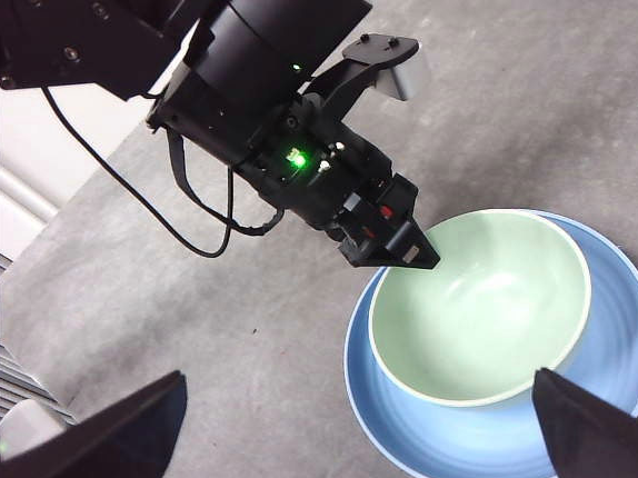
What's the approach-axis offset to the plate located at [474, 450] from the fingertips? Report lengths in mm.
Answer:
144 millimeters.
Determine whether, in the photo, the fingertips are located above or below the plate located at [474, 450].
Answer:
Above.
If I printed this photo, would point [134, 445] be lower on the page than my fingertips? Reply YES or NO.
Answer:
YES.
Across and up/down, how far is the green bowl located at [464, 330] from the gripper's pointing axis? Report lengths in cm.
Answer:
Right by 7.2 centimeters, then down by 9.8 centimeters.
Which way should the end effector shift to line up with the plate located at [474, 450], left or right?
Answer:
Right.
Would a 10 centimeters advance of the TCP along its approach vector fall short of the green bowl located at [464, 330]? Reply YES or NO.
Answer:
YES.
